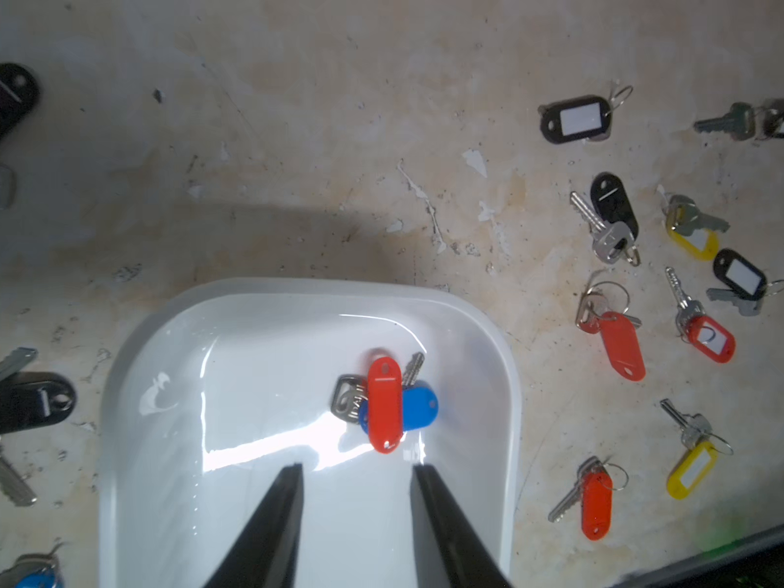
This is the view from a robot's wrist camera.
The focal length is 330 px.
In a straight line, is the black tag at (735, 270) more than 70 cm from where the gripper's fingertips are?
A) Yes B) No
Answer: B
Down or up in the picture: which way must the black tag at (735, 270) go to end up at the red tag at (385, 393)?
A) up B) down
Answer: B
Which of the two, the silver key at (614, 233) or the blue-tagged key at (422, 407), is closer to the gripper's fingertips right now?
A) the silver key B) the blue-tagged key
Answer: B
